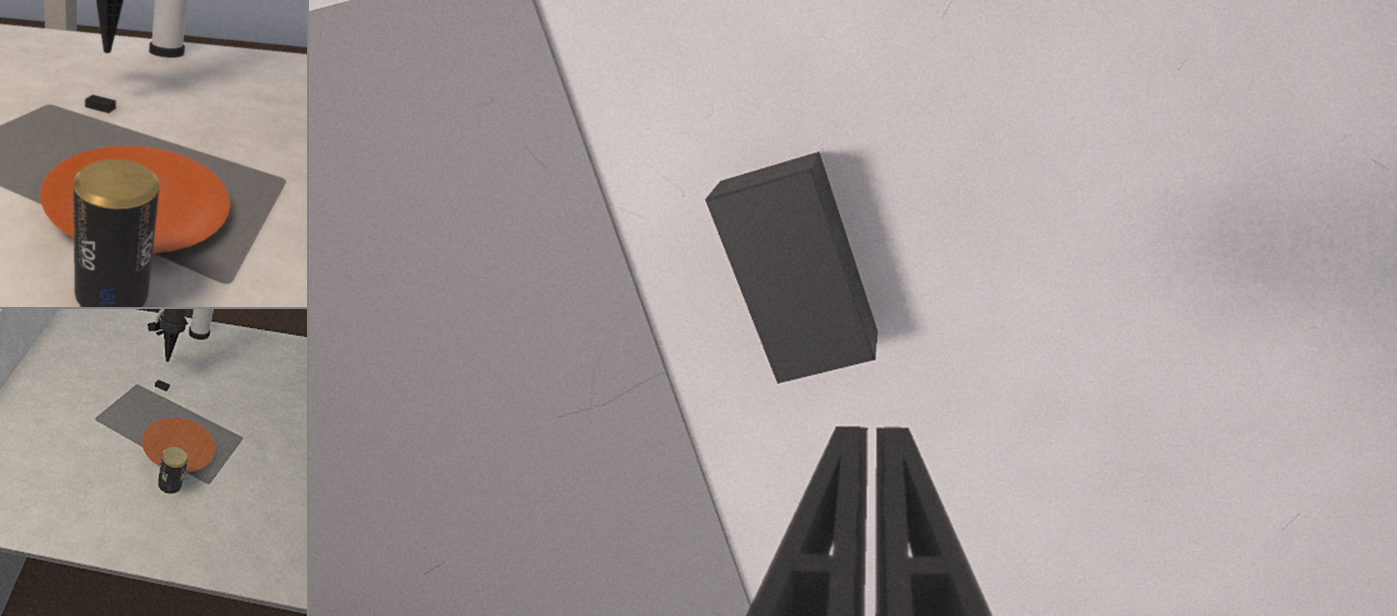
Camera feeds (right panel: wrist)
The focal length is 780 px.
distance from camera to the block at (795, 267) - 0.173 m
point (1074, 116) camera depth - 0.172 m
point (687, 24) camera distance - 0.169 m
farther one between point (998, 77) and point (356, 456) - point (356, 456)
point (1242, 544) camera depth - 0.216 m
distance camera to point (624, 344) - 0.200 m
point (518, 503) distance from lens - 0.224 m
